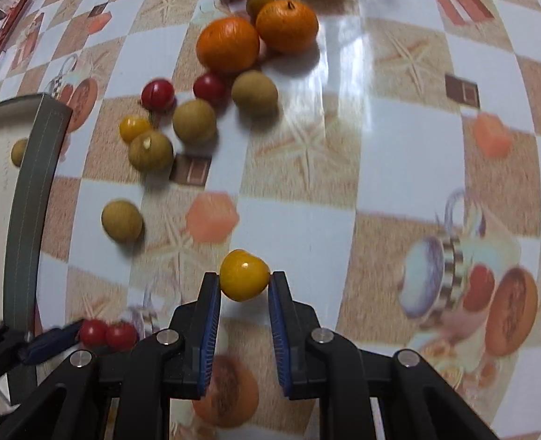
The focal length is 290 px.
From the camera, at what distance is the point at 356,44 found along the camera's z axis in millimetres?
152

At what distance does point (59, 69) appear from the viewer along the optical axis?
209 millimetres

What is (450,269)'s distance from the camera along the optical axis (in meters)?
0.13

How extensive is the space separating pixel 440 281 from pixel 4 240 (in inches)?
14.02

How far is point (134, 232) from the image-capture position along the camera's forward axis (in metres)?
0.15

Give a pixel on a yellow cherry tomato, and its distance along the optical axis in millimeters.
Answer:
(243, 274), 114 millimeters

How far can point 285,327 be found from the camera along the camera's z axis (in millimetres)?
85

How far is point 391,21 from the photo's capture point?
0.15m

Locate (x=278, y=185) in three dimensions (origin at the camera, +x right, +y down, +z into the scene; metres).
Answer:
(0.004, -0.018, 0.153)

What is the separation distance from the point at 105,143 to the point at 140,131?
0.05 metres

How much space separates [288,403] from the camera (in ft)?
0.46

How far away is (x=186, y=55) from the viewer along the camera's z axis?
0.17 m

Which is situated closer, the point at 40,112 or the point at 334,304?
the point at 334,304

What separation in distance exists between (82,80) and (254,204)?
20.0cm

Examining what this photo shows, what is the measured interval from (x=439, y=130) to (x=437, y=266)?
7.5 cm

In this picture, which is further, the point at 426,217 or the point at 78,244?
the point at 78,244

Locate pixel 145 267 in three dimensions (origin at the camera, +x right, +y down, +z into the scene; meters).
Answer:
(-0.076, 0.030, 0.163)

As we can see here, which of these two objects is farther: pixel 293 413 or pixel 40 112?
pixel 40 112
